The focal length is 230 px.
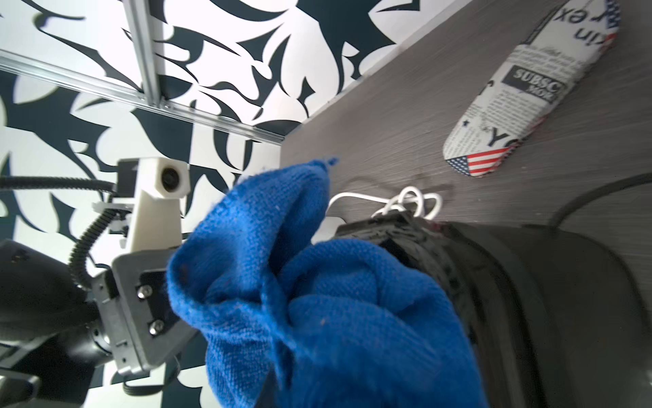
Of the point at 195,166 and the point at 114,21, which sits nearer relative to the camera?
the point at 114,21

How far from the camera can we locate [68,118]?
1.933 feet

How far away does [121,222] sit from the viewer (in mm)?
182

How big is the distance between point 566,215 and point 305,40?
464 mm

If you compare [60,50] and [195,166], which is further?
[195,166]

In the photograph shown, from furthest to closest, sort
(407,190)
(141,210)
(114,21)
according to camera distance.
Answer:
(114,21) > (407,190) > (141,210)

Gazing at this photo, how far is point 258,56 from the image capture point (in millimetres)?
494

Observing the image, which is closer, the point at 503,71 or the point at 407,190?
the point at 503,71

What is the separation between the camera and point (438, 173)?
0.323m

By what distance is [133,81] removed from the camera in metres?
0.591

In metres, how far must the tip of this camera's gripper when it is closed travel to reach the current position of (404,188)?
0.319

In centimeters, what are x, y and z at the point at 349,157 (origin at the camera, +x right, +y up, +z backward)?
(7.6, 9.9, -50.6)

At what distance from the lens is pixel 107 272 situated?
0.460 feet

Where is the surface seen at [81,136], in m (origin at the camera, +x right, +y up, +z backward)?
(-0.617, 0.171, -0.602)

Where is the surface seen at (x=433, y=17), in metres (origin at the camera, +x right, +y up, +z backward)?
(0.194, 0.285, -0.370)

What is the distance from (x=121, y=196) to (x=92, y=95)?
26.81 inches

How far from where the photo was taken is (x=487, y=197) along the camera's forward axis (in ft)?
0.875

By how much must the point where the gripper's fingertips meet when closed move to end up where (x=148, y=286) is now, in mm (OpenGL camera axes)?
(-98, 7, -39)

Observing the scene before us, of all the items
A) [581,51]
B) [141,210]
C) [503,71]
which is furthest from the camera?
[503,71]

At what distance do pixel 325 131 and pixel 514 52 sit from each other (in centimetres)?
42.4

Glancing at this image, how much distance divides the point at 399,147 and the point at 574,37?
21.2 centimetres

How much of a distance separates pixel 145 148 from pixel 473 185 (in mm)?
811

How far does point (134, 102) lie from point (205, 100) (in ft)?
0.626

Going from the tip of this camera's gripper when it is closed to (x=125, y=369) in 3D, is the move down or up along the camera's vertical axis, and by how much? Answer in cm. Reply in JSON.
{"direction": "down", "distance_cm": 3.2}

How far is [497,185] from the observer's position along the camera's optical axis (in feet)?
0.848

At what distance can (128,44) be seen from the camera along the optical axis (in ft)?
1.561

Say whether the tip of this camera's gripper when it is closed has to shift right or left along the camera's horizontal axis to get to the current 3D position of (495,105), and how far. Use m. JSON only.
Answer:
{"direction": "right", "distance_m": 0.186}
